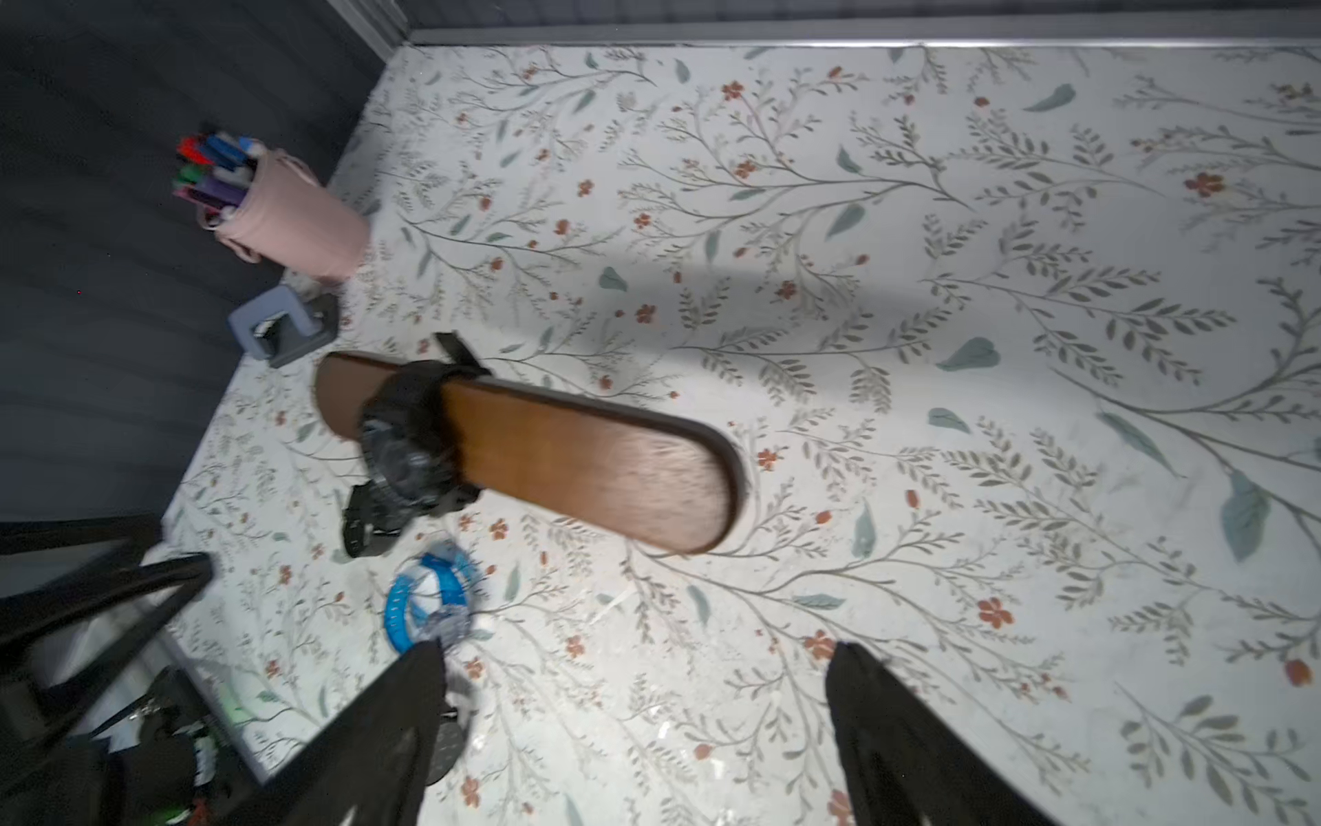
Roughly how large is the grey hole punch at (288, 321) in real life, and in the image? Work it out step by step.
True size ≈ 11.2 cm
Opposite edges: (242, 344), (335, 298)
Size in the image = √((335 − 242)² + (344 − 298)²) = 104 px
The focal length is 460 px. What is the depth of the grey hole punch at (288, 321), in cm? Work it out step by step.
Distance from the camera = focal length × true size ÷ size in the image = 460 × 11.2 ÷ 104 = 49.5 cm
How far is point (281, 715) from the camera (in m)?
0.41
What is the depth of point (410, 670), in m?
0.08
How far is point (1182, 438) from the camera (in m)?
0.24
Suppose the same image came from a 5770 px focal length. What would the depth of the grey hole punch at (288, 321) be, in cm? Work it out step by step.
Distance from the camera = focal length × true size ÷ size in the image = 5770 × 11.2 ÷ 104 = 621.4 cm
